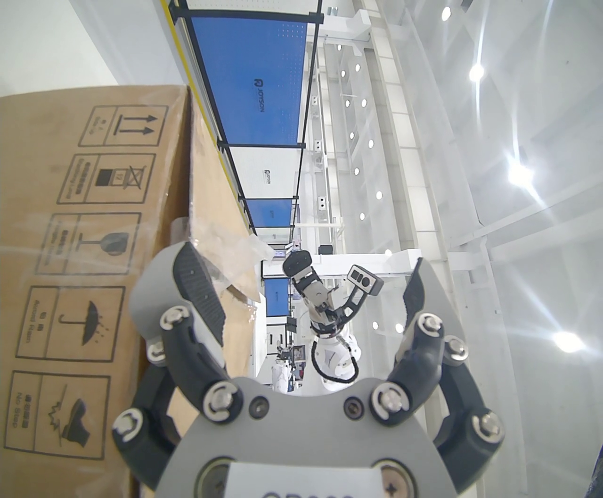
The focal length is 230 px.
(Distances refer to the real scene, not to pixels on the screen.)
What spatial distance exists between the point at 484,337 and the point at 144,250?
207.86 inches

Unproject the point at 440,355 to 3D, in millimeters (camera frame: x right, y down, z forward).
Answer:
(43, 35, 71)

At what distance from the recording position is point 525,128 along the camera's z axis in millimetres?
3139

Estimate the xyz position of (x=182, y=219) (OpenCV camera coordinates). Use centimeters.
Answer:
(-7.1, -1.6, 12.5)

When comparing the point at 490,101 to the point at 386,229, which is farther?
the point at 386,229

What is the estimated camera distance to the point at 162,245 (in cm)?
11.5

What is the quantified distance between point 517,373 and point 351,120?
7.410m

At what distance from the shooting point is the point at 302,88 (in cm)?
224.1

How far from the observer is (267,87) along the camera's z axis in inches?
87.39

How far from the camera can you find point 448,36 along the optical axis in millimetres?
4164

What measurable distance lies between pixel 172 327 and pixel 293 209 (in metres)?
4.519

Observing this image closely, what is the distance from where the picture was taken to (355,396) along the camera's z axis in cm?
6.1

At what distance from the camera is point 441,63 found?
4.419 meters

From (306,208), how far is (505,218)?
182.70 inches

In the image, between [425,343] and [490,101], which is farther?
[490,101]

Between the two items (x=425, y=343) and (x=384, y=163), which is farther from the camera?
(x=384, y=163)

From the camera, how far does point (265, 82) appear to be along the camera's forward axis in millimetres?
2167
